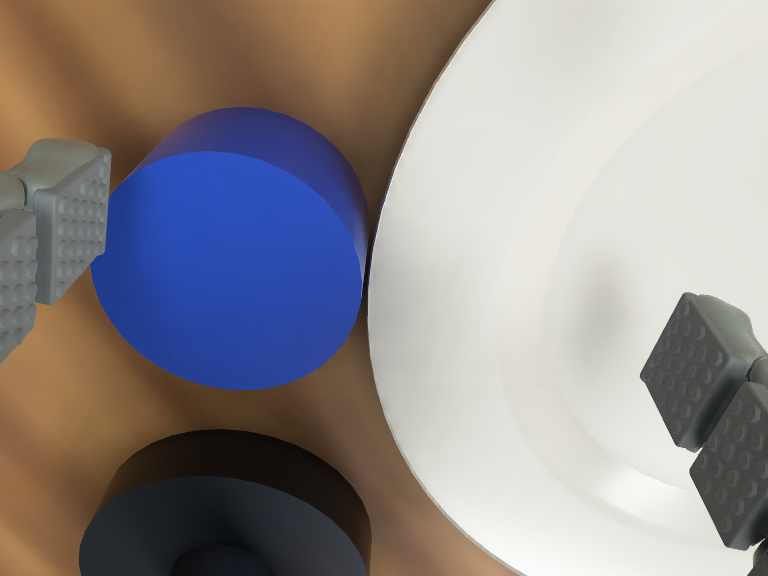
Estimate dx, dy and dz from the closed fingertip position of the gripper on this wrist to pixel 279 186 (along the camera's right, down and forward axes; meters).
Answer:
(-0.026, -0.019, 0.014)

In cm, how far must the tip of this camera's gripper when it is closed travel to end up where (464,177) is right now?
4.3

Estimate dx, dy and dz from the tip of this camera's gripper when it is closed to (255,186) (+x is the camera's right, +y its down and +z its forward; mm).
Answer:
(-31, -19, 15)

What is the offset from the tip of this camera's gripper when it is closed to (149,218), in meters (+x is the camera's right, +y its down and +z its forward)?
(-0.057, -0.012, 0.019)

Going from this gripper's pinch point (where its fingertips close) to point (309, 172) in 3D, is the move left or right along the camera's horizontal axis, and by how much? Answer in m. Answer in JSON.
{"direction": "left", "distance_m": 0.020}

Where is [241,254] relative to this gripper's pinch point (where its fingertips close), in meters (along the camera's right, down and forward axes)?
(-0.036, -0.004, 0.023)

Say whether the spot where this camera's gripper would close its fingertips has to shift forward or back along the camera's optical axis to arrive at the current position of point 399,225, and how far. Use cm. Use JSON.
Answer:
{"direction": "forward", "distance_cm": 3.7}

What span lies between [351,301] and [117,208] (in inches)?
2.31

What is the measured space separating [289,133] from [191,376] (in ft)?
0.224

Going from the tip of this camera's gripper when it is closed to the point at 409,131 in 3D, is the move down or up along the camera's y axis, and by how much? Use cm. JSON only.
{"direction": "up", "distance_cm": 3.3}

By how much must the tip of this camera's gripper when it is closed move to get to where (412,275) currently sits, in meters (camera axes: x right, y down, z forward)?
(0.005, 0.001, 0.045)

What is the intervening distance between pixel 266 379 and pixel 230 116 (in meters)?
0.068

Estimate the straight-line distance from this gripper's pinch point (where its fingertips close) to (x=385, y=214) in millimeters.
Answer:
38

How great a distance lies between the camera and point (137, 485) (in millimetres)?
231

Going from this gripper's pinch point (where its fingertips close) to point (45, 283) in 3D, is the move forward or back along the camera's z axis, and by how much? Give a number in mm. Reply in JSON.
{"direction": "back", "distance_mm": 24}

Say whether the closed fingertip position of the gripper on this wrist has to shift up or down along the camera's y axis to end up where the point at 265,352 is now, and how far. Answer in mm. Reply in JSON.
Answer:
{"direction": "down", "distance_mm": 20}

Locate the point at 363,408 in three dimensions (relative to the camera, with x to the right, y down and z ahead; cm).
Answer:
(-0.7, 4.0, 23.9)

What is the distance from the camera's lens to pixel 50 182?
0.395 feet

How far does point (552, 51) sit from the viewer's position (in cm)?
16.5

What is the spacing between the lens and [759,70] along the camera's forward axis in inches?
6.96
